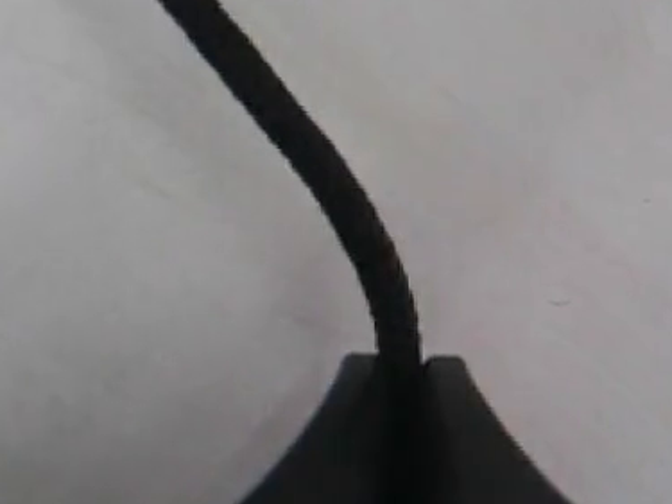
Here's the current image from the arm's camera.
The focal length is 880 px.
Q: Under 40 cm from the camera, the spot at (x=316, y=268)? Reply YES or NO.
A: YES
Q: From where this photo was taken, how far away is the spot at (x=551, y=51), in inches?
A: I'd say 7 in.
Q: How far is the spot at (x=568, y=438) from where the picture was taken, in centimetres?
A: Its depth is about 18 cm.
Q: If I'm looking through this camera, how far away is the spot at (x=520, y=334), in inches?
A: Close to 7 in.
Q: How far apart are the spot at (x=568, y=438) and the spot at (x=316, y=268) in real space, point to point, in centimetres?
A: Just about 6 cm.
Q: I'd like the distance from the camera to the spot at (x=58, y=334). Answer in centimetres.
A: Somewhere near 15 cm.
